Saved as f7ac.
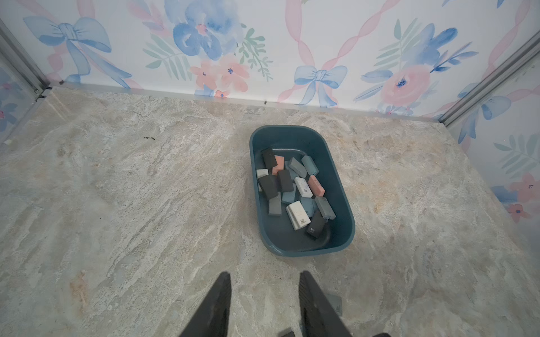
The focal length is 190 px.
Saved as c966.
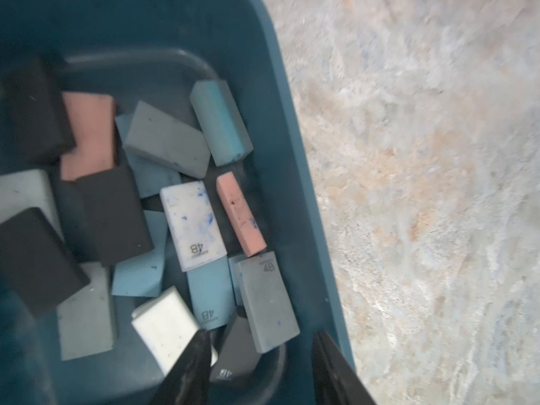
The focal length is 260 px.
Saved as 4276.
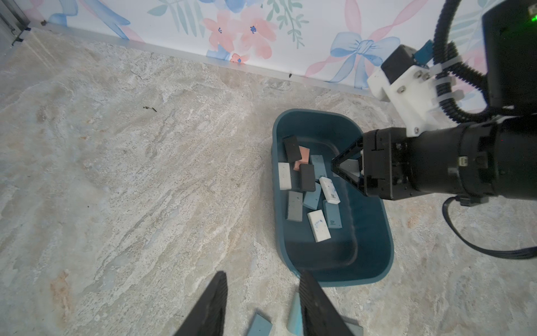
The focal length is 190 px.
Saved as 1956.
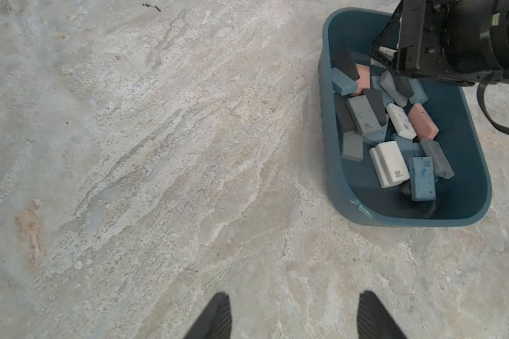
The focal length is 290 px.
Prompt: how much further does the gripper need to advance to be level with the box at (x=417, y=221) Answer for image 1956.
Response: roughly 13.1 cm

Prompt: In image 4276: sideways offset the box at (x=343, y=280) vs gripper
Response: 9.4 cm to the right

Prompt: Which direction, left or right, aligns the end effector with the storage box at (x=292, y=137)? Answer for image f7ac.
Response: right

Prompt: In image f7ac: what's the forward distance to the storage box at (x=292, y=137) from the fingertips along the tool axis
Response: roughly 35.0 cm

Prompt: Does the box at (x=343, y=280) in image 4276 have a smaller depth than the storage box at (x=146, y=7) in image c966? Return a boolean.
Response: false

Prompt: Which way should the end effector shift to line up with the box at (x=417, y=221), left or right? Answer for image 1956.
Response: right

